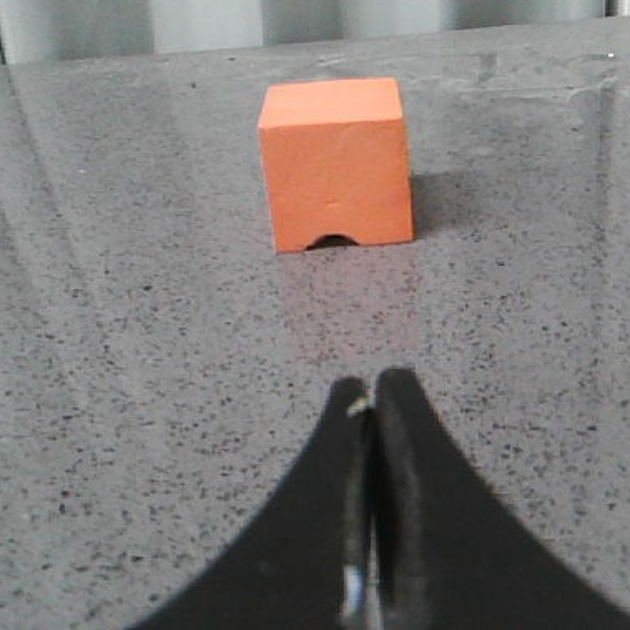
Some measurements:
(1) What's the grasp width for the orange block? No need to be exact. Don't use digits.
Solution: Six centimetres
